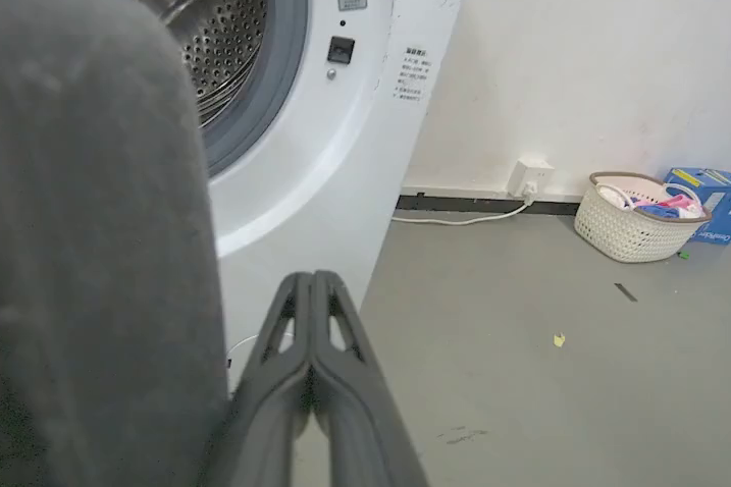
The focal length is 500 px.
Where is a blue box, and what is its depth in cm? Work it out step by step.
Pixel: (729, 193)
Endpoints: (706, 242), (718, 171)
Size in pixels = √((718 - 706)² + (242 - 171)²) = 72 px
Physical size ≈ 20.8 cm
Distance from the camera = focal length · physical size / size in pixels = 500 · 20.8 / 72 = 144.4 cm
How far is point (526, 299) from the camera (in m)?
1.047
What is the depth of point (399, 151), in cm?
50.2
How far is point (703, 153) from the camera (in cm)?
138.2
